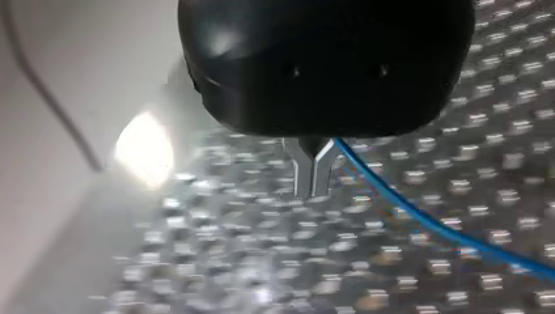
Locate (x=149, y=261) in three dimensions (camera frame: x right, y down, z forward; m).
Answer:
(-0.066, 0.046, 0.200)

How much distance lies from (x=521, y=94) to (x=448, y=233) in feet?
0.290

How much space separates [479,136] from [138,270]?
0.181 metres

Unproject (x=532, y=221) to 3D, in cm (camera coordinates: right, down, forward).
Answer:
(10.7, 2.2, 17.0)

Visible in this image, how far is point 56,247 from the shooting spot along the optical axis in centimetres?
21.6

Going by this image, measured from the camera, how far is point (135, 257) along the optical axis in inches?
7.98

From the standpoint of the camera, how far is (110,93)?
0.278 meters

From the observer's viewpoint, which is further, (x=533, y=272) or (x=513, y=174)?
(x=513, y=174)

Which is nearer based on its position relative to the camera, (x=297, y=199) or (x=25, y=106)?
(x=297, y=199)

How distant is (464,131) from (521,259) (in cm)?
6.8

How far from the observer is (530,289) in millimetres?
157

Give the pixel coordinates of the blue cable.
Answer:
(420, 216)

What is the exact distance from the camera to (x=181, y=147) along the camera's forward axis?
236mm

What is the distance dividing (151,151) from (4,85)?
0.552 feet

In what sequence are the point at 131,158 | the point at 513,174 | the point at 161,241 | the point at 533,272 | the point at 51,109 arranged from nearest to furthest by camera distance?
the point at 533,272
the point at 513,174
the point at 161,241
the point at 131,158
the point at 51,109

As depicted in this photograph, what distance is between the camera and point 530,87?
204 mm

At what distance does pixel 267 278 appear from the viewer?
0.182m

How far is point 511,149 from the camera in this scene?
0.189 m
